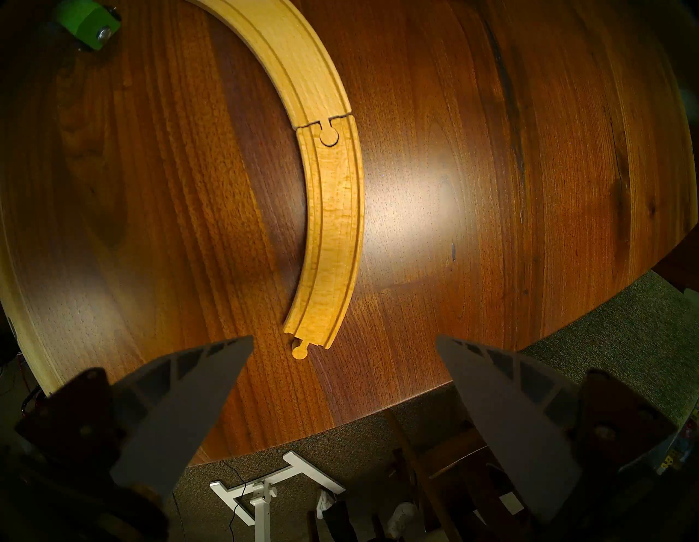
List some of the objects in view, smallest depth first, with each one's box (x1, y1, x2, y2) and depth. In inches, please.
- wooden train track: [189, 0, 364, 359], 6.2 in
- wooden chair: [384, 410, 524, 542], 32.8 in
- white metal stand: [210, 451, 345, 542], 43.9 in

